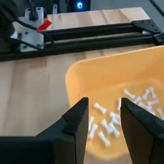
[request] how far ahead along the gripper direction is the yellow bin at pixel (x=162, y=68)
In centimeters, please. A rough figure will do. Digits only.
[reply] 18
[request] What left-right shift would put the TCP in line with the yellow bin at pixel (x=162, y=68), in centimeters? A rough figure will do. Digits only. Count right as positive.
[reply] 12
